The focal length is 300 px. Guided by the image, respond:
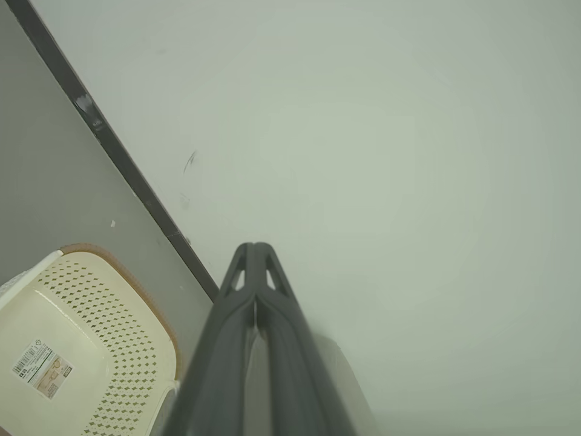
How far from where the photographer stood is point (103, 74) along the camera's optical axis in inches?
19.76

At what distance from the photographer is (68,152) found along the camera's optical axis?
0.51m

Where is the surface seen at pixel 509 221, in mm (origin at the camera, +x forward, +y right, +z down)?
(608, 424, 6)

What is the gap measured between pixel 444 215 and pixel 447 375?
0.64 meters

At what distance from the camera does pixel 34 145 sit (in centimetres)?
44.6

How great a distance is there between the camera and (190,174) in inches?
24.61

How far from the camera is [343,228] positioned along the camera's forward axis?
0.68 m

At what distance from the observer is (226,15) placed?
439 mm

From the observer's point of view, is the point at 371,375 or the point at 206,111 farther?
the point at 371,375

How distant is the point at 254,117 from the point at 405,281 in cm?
53.3

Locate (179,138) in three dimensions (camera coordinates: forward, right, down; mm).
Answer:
(574, -223, -160)

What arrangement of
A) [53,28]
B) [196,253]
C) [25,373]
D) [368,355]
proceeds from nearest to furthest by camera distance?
[25,373]
[53,28]
[196,253]
[368,355]

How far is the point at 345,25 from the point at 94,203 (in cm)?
54.4

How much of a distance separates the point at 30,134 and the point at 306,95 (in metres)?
0.48

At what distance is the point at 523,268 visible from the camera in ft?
2.21

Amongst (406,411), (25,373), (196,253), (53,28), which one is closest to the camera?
(25,373)

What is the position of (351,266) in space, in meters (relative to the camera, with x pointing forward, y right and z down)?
(0.748, 0.147, 0.120)

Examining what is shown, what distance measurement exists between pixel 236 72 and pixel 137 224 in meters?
0.40

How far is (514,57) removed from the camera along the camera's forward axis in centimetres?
43.6

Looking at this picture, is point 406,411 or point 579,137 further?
point 406,411

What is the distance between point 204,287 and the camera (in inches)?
32.34

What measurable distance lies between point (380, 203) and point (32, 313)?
2.079ft
